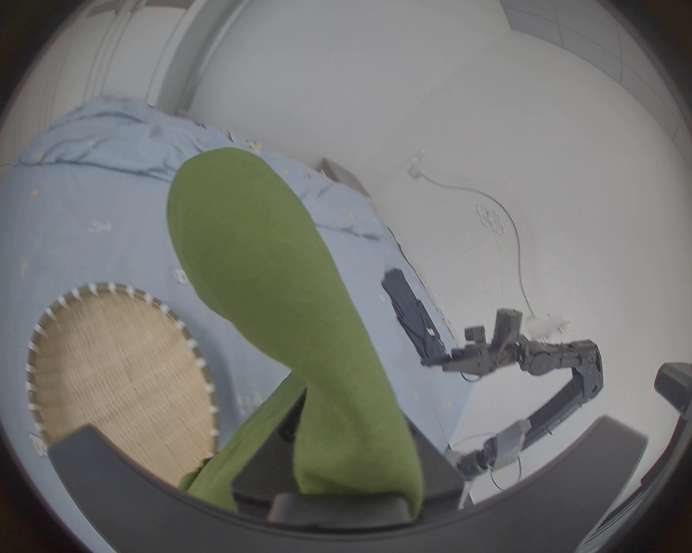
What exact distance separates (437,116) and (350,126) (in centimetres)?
71.8

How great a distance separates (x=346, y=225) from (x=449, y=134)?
112.0 centimetres

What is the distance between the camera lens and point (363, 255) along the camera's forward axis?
2.649 ft

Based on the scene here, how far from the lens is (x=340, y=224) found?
2.579ft

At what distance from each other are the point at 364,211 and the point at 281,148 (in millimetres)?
948

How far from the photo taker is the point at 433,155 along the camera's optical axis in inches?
44.06

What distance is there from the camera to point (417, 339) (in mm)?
674

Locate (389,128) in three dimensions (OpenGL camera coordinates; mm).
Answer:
(388, 1339, -1385)

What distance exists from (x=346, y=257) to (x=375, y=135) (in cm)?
141.6

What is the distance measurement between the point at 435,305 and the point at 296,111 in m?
1.635

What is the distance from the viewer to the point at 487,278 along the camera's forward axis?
0.872 m

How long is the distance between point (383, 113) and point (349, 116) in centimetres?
31.0

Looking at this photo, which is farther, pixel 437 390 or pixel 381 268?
pixel 381 268

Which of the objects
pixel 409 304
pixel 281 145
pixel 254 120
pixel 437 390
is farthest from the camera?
pixel 281 145

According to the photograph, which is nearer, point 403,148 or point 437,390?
point 437,390

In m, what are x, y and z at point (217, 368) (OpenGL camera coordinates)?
(-0.202, -0.144, -0.240)

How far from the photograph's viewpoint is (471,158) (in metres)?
0.935

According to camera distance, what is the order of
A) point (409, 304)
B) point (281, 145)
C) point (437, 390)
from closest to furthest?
point (437, 390), point (409, 304), point (281, 145)

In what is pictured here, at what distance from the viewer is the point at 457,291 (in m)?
0.988

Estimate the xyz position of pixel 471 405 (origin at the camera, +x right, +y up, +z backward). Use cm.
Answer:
(58.5, -60.1, -66.1)

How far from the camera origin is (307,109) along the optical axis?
106.3 centimetres

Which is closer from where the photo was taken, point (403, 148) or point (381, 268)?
point (381, 268)

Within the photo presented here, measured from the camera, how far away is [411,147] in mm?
1257
